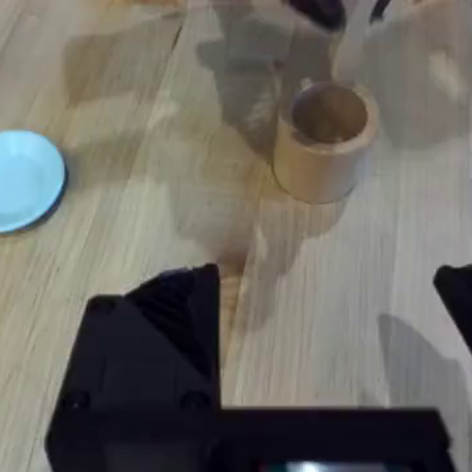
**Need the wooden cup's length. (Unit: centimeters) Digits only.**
7.4

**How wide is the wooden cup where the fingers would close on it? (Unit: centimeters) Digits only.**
5.1

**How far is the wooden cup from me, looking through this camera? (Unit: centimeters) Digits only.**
31.2

